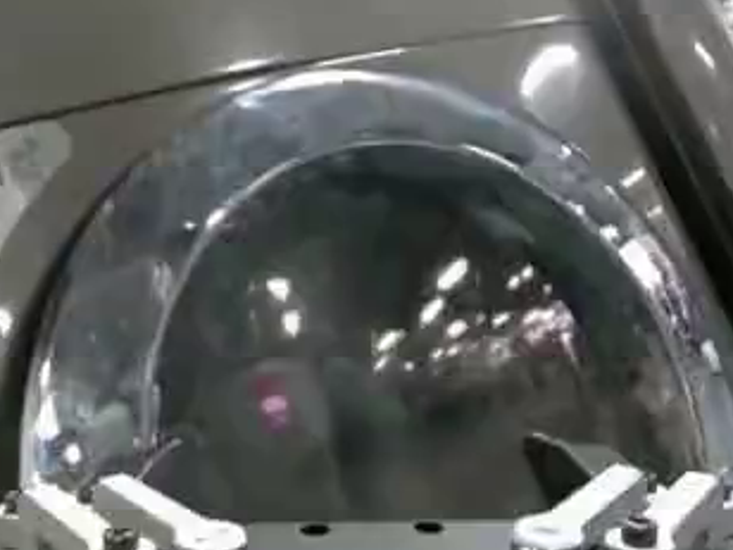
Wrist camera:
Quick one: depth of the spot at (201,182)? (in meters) 0.551 m
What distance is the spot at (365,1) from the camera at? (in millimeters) 677 mm
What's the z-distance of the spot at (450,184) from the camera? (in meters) 0.627 m
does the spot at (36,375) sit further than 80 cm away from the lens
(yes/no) No
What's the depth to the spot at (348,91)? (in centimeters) 60.0 cm
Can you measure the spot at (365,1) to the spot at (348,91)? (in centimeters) 12.5 cm
